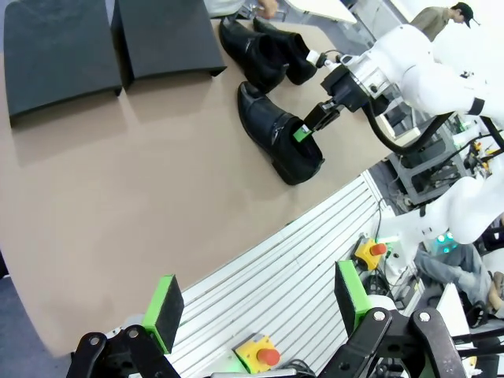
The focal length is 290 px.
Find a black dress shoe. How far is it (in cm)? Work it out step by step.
Pixel: (270, 126)
Opposite edges: (257, 144), (294, 116)
Apparent span = √((294 - 257)² + (144 - 116)²) = 46 px
Real span ≈ 10.1 cm
Depth = focal length · real span / apparent span = 290 · 10.1 / 46 = 63.7 cm
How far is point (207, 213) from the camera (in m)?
0.522
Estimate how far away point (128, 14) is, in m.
0.454
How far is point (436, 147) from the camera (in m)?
2.456
